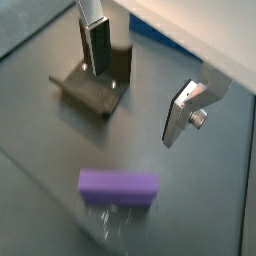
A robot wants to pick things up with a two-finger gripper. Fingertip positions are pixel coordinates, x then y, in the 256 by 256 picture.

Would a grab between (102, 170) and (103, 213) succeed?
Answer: Yes

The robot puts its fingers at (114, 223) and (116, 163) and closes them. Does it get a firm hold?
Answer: Yes

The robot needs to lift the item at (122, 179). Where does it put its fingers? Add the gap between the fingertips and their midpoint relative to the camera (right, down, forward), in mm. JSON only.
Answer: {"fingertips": [[115, 224], [122, 164]], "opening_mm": 65, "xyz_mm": [-8, 69, 222]}

